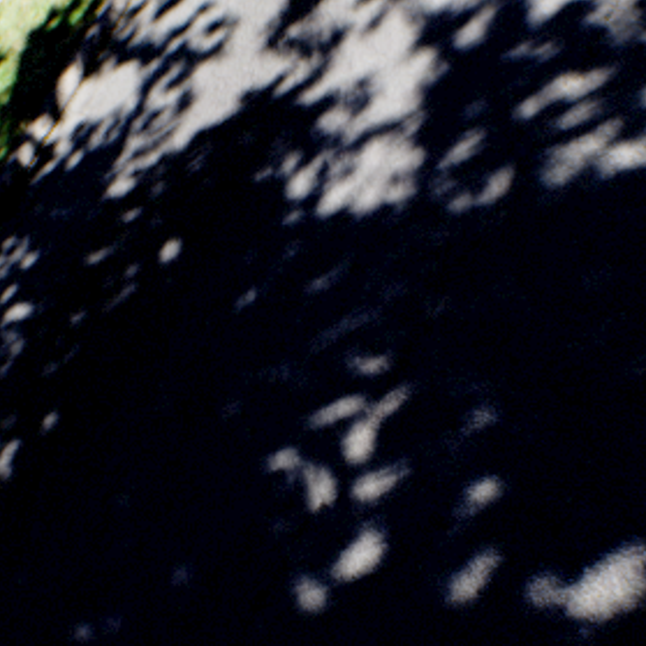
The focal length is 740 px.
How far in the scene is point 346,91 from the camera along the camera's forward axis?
4.88 m

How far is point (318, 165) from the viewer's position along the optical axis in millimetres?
4723

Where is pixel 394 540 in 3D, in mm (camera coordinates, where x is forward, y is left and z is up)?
(3376, -337, -1034)

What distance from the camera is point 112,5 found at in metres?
6.76

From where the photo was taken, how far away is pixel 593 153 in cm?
375

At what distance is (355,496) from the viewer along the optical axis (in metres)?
3.58

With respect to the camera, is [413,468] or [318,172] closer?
[413,468]

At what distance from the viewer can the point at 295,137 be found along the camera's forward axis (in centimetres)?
495

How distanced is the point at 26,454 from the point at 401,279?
289 centimetres

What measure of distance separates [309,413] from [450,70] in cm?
217

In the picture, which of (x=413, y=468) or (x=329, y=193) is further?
(x=329, y=193)

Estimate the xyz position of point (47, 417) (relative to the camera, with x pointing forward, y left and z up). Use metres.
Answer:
(5.07, 1.90, -0.68)

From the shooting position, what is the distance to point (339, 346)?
4037 mm

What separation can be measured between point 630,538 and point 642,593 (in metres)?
0.22

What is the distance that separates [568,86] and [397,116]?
998 mm

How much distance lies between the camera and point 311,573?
11.5ft

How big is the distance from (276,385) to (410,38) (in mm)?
2319

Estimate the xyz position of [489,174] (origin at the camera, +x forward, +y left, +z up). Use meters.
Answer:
(4.02, -0.88, 0.75)

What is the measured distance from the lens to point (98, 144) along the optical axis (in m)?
6.18

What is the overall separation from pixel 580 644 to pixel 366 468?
1265 millimetres
